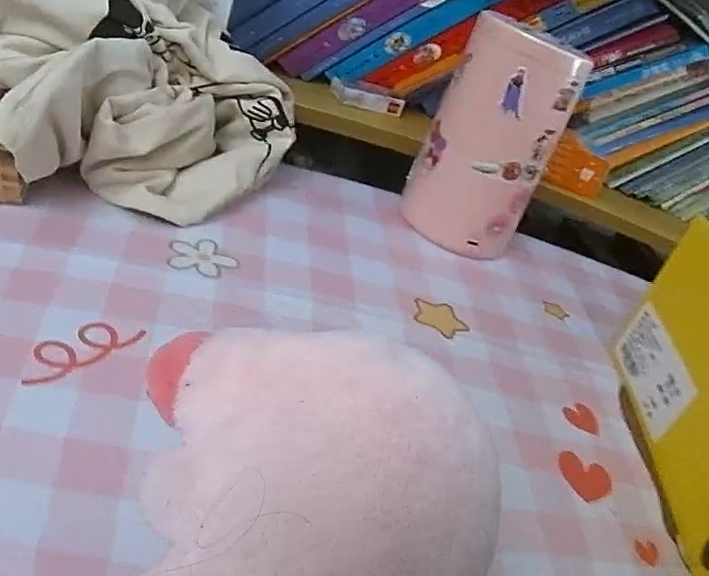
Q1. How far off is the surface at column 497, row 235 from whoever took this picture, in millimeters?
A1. 469 mm

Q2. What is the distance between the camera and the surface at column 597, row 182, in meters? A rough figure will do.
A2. 0.56 m

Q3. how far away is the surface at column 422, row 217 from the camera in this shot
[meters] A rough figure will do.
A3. 0.47 m

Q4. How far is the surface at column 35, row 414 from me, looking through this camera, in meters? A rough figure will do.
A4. 0.24 m

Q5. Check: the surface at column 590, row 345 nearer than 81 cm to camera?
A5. yes

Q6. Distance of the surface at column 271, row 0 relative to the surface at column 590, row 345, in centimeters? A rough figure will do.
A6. 36 cm

